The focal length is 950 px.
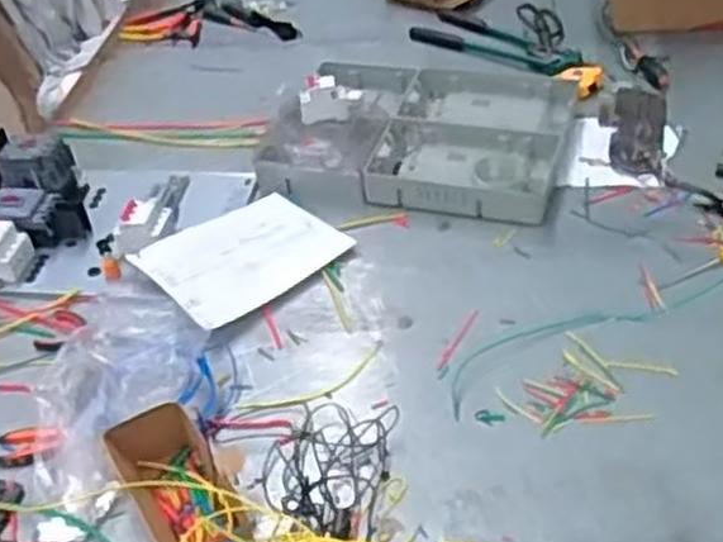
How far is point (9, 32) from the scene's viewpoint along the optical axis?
214.3cm

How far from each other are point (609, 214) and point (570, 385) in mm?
361

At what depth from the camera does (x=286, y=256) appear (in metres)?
1.449

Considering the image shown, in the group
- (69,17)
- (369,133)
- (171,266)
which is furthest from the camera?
(69,17)

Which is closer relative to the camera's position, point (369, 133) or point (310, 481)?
point (310, 481)

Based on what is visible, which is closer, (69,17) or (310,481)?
(310,481)

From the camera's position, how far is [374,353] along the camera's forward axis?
4.319 feet

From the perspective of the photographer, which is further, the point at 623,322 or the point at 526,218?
the point at 526,218

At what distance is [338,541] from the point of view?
3.459ft

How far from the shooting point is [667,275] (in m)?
1.382

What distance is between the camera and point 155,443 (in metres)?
1.173

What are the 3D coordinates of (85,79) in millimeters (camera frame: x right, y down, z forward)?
(-589, -406, 2059)

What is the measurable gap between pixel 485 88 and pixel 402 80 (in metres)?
0.158

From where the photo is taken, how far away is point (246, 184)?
1.588m

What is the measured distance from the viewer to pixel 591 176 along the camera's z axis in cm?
155.5

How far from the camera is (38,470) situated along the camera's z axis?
117.3 centimetres

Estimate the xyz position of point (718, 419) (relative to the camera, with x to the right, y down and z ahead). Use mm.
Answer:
(444, 185, 1162)

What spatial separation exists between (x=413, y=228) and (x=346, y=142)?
18.7cm

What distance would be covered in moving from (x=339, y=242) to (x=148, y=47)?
2.662ft

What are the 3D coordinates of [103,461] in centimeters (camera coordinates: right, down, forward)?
(-32.2, 23.8, 116.8)

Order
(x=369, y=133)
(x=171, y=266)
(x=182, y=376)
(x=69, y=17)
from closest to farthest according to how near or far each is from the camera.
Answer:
(x=182, y=376) < (x=171, y=266) < (x=369, y=133) < (x=69, y=17)

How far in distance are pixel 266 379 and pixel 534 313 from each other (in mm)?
390

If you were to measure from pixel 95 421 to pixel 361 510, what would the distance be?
35.9 cm
